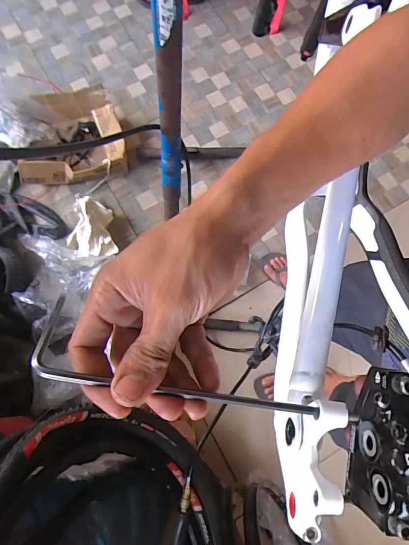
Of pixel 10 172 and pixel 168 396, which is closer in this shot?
pixel 168 396

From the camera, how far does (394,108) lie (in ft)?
0.85

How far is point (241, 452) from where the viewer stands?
1197 millimetres

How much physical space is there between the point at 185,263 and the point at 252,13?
1.84 m

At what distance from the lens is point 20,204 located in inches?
52.13

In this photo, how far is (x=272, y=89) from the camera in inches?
59.56

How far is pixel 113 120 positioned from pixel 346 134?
125.3 cm

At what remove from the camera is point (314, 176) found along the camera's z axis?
0.25 metres

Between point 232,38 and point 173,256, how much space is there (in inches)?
67.25

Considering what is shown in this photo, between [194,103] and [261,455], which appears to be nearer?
[261,455]

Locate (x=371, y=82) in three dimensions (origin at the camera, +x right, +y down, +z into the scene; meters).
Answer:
(0.116, -0.132, 0.246)

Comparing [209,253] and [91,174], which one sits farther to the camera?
[91,174]

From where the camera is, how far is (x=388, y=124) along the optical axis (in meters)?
0.26

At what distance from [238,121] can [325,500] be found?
146.3 centimetres

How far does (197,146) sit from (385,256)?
1119 millimetres

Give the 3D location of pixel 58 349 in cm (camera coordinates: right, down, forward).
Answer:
(-47.5, 25.0, 117.9)

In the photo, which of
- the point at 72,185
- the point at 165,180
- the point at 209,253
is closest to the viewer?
the point at 209,253

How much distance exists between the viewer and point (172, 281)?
20.1cm

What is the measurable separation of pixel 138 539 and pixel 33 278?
0.79 metres

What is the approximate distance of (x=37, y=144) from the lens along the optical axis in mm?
1246

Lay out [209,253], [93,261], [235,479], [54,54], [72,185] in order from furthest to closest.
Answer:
[54,54], [72,185], [93,261], [235,479], [209,253]

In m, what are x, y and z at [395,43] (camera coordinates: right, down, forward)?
(0.134, -0.161, 0.249)

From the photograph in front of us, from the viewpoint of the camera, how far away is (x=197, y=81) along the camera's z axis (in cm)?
148.8
